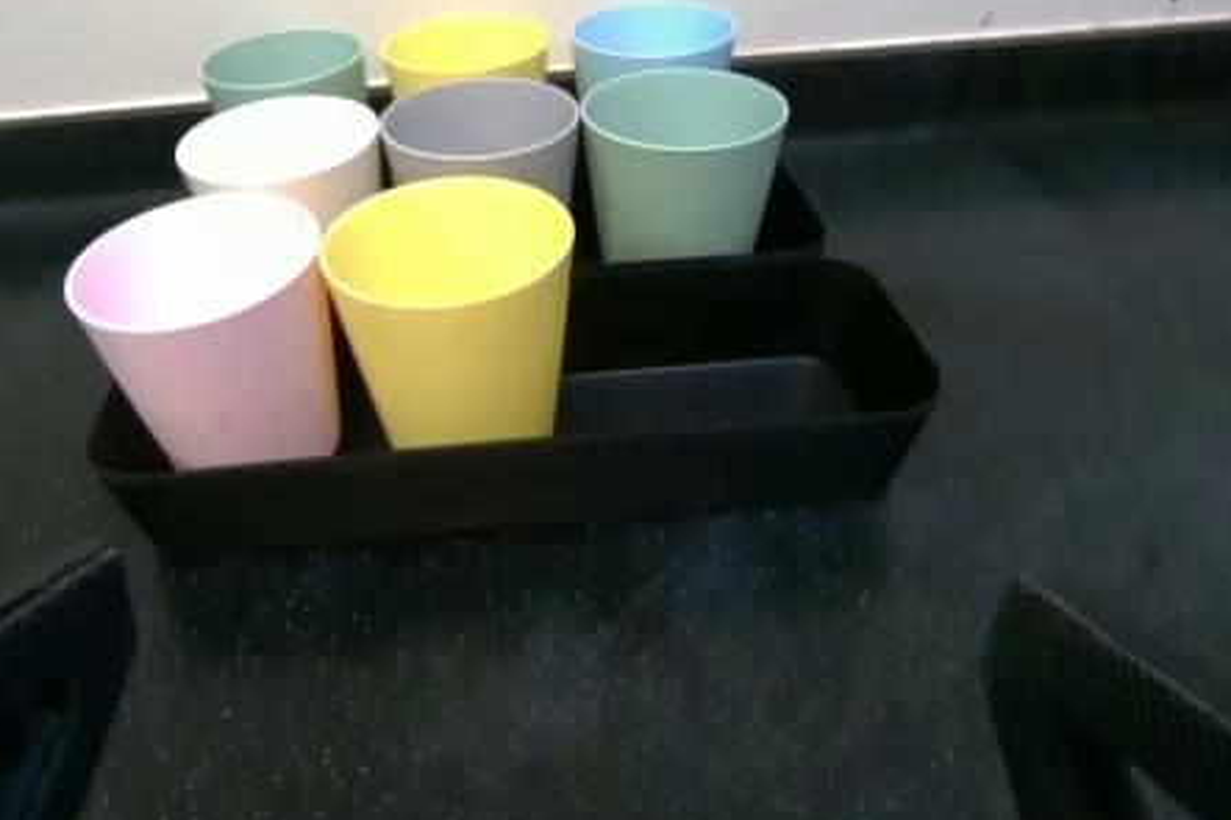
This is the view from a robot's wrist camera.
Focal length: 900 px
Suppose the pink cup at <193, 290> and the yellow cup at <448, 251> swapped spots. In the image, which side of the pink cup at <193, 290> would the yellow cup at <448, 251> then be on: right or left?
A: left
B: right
A
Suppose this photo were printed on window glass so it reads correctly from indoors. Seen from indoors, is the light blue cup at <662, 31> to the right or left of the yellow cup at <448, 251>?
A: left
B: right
B
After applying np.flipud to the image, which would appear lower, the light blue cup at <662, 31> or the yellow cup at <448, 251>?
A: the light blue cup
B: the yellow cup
A
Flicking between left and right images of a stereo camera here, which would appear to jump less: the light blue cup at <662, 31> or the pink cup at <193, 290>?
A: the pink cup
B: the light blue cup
B
